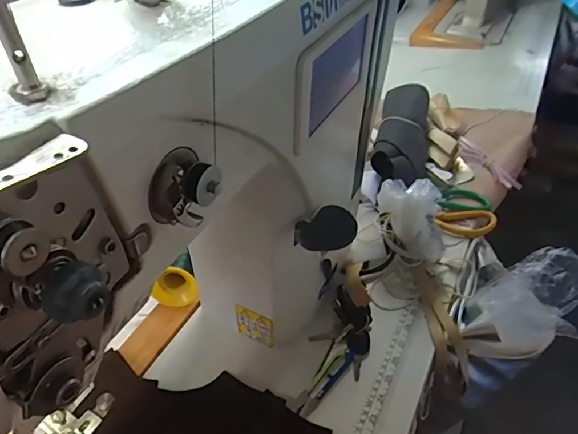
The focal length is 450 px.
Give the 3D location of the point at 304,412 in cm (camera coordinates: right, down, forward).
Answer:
(1.7, 21.2, 49.2)

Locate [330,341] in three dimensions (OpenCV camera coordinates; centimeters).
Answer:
(5.1, 15.3, 55.7)

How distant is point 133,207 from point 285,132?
0.15m

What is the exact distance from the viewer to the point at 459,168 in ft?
2.60

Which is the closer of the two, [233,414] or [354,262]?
[233,414]

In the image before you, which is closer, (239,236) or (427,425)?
(239,236)

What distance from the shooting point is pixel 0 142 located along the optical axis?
152 mm

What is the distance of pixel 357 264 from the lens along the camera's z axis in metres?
0.64

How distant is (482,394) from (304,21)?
0.53 m

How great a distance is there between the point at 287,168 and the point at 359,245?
1.093ft

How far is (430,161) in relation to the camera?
775 millimetres

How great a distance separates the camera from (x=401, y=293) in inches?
23.65

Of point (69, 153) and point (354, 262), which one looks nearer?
point (69, 153)

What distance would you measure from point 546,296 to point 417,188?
0.673 ft

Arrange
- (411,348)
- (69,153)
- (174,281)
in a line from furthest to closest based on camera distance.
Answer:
(174,281) → (411,348) → (69,153)

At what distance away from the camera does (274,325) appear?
515 mm

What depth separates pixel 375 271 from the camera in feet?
2.08

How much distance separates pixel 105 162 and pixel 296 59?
157 mm

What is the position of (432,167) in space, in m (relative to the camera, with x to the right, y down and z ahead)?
(0.240, -0.083, 0.757)

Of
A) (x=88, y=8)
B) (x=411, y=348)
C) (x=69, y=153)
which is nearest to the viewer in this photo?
(x=69, y=153)

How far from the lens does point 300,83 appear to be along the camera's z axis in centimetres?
30.5

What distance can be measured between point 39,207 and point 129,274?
7.0 cm

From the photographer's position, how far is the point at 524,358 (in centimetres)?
56.3
